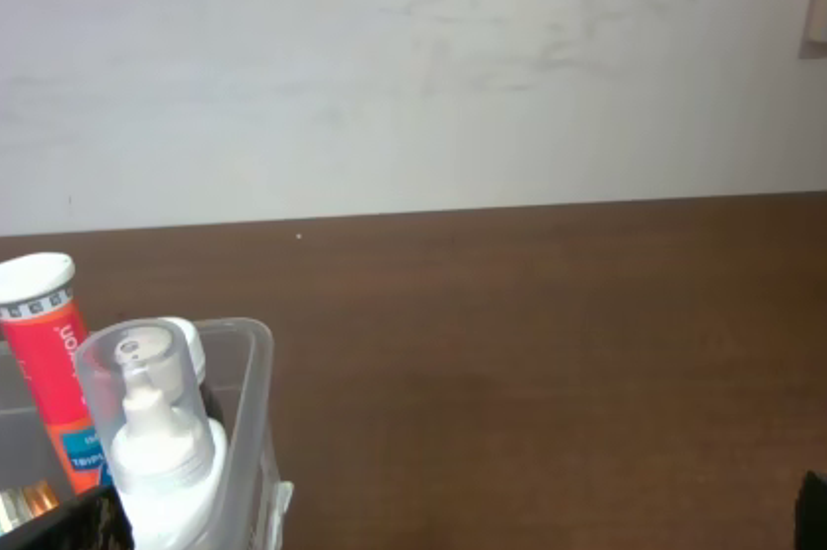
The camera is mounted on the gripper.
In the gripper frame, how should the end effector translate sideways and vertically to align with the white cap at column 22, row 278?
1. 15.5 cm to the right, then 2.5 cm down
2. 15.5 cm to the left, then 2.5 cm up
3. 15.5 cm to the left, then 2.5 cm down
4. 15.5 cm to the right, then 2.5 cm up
3
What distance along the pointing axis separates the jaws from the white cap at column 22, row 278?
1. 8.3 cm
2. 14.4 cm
2
